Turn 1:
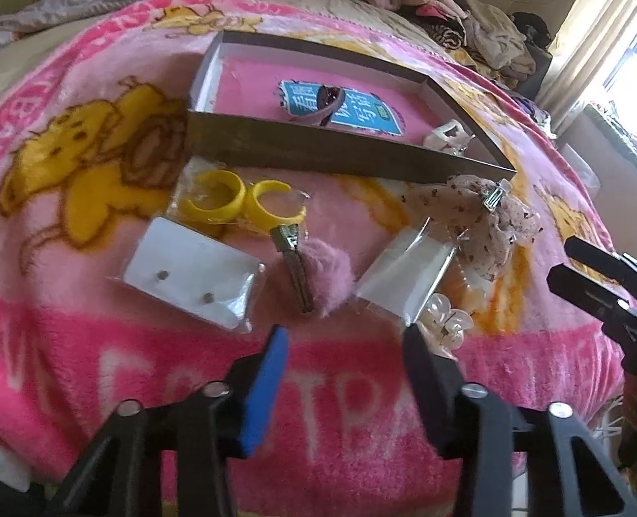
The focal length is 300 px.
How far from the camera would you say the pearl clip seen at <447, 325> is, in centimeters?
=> I'd say 15.6 centimeters.
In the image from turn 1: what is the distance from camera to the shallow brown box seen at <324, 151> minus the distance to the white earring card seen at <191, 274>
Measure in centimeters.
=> The shallow brown box seen at <324, 151> is 5.8 centimeters farther back.
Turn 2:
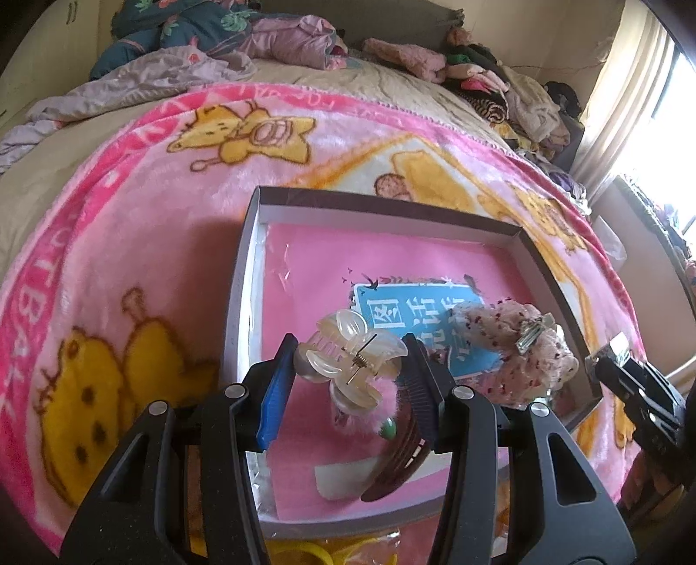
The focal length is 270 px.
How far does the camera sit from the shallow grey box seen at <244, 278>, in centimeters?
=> 15.4 centimeters, roughly.
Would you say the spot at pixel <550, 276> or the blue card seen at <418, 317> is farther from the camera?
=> I think the spot at pixel <550, 276>.
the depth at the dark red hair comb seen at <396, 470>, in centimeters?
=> It's 11.5 centimeters away.
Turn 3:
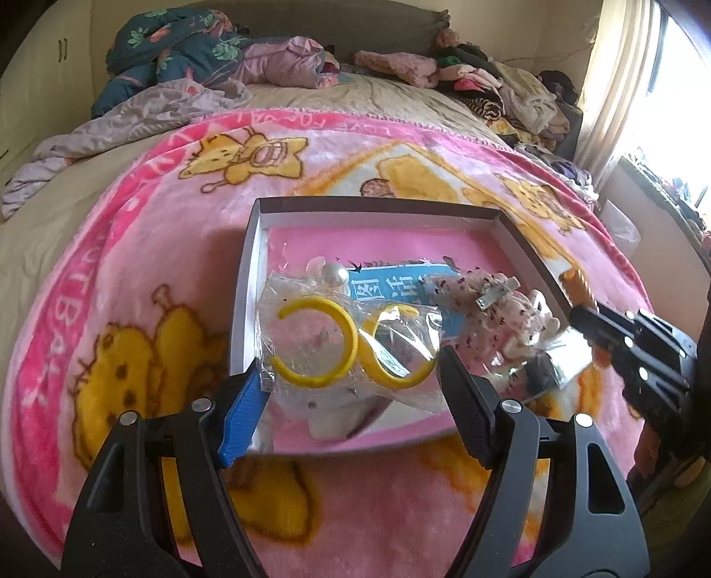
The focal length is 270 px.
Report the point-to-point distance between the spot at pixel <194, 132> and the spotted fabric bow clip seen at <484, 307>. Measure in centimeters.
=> I'd say 53.8 centimeters.
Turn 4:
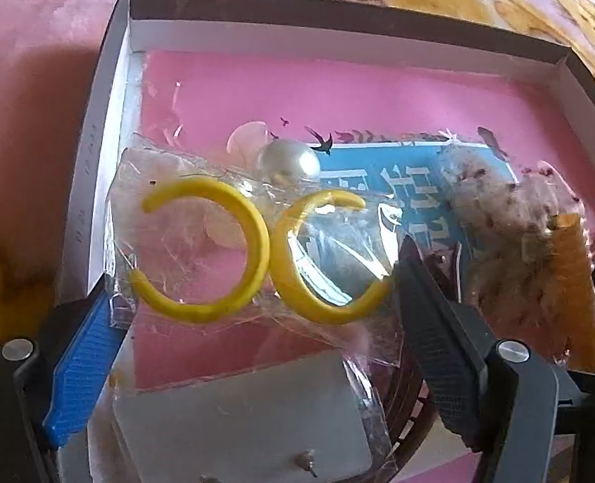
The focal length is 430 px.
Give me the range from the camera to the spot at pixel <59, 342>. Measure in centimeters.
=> Maybe 7.8 centimeters.
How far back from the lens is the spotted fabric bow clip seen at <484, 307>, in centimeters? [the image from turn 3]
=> 19.9 centimeters or so.
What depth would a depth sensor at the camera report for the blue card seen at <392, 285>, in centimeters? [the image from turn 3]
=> 24.6 centimeters.
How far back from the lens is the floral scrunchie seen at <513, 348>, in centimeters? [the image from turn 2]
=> Depth: 16.1 centimeters.
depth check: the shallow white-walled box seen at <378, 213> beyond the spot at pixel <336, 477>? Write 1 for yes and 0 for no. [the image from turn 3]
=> 1
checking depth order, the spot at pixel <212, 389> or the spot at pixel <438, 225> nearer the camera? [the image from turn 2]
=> The spot at pixel <212, 389> is nearer the lens.
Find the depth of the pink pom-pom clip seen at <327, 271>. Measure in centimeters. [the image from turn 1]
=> Depth: 14.6 centimeters.
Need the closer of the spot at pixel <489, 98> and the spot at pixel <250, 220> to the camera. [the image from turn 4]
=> The spot at pixel <250, 220> is closest.
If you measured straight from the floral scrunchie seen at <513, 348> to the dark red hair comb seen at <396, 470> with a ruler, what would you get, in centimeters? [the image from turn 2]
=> They're about 11.6 centimeters apart.
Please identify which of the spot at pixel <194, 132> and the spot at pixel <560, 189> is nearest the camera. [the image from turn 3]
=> Closer: the spot at pixel <194, 132>
